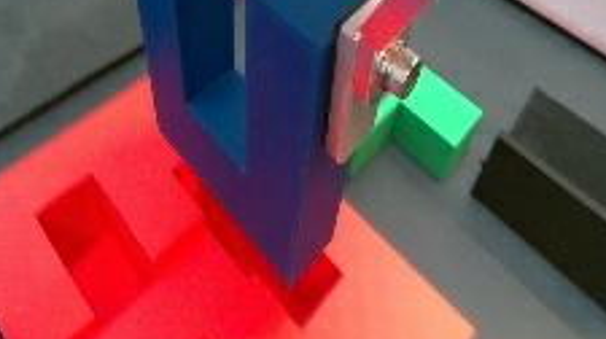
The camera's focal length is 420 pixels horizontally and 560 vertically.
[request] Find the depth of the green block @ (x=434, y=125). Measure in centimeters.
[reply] About 32.1 cm
